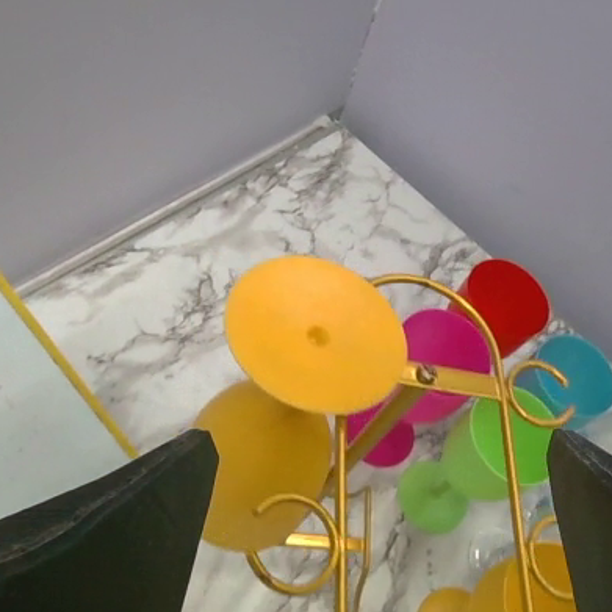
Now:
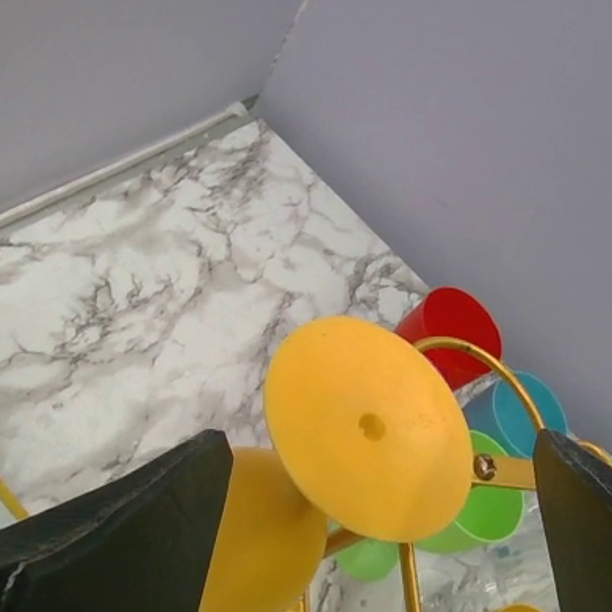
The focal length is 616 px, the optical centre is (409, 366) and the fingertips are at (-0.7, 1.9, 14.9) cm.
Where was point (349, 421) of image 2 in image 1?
[298, 333]
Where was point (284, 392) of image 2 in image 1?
[234, 312]
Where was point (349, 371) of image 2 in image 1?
[299, 296]
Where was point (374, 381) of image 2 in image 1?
[318, 300]
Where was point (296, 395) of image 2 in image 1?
[246, 313]
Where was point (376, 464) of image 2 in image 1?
[324, 364]
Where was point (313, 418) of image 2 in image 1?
[263, 328]
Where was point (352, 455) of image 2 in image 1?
[303, 359]
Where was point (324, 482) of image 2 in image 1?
[283, 382]
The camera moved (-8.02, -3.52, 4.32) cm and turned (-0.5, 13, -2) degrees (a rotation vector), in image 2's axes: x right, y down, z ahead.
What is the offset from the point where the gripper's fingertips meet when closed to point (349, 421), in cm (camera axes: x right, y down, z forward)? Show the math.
In image 1: (298, 333)
Lens distortion: small
With the camera's turn undone = (298, 333) rotated by (0.5, -13, 2) degrees = (146, 318)
Parallax in x = 146 − 349 = -203 px
Pixels from centre = 146 − 409 = -263 px
Depth = (focal length × move right − pixels from centre × move ahead) / parallax = (616 × (-8.02) − (-263) × 4.32) / (-203) = (-4940.32 − (-1136.16)) / (-203) = -3804.16 / (-203) = 18.7 cm
Right of the camera = (x − centre x) × depth / focal length = (349 − 409) × 18.7 / 616 = -1.8 cm
Down from the camera = (y − centre y) × depth / focal length = (421 − 366) × 18.7 / 616 = 1.7 cm
Offset = (right, down, depth) − fingertips = (-1.8, 1.7, 18.7) − (-0.7, 1.9, 14.9) = (-1.1, -0.2, 3.8) cm
Between the fingers? no
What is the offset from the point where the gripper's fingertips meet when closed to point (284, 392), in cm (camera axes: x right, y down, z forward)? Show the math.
In image 1: (234, 312)
Lens distortion: small
With the camera's turn undone = (234, 312) rotated by (0.5, -13, 2) degrees = (72, 292)
Parallax in x = 72 − 284 = -212 px
Pixels from centre = 72 − 409 = -337 px
Depth = (focal length × move right − pixels from centre × move ahead) / parallax = (616 × (-8.02) − (-337) × 4.32) / (-212) = (-4940.32 − (-1455.84)) / (-212) = -3484.48 / (-212) = 16.4 cm
Right of the camera = (x − centre x) × depth / focal length = (284 − 409) × 16.4 / 616 = -3.3 cm
Down from the camera = (y − centre y) × depth / focal length = (392 − 366) × 16.4 / 616 = 0.7 cm
Offset = (right, down, depth) − fingertips = (-3.3, 0.7, 16.4) − (-0.7, 1.9, 14.9) = (-2.6, -1.2, 1.5) cm
Between the fingers? no
